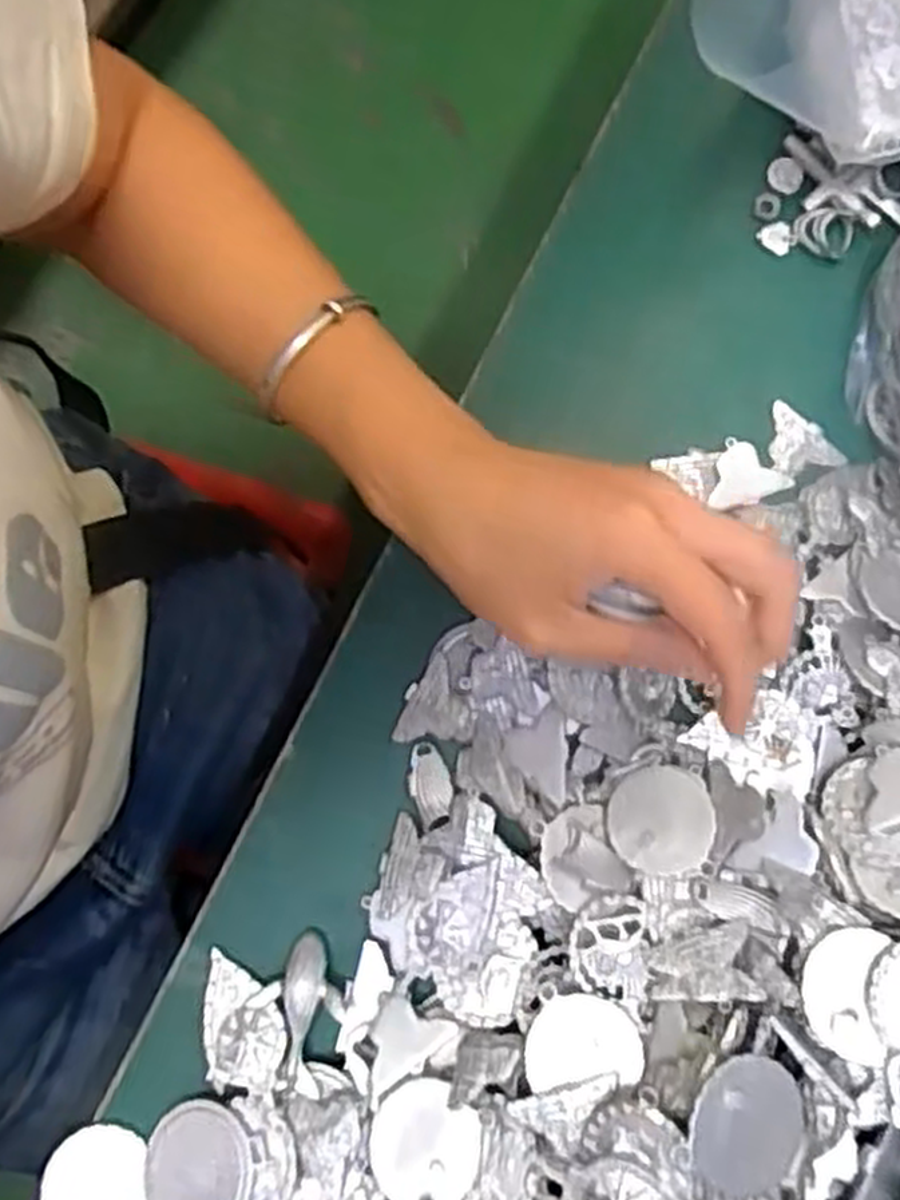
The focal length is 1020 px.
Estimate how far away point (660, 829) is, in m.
0.36
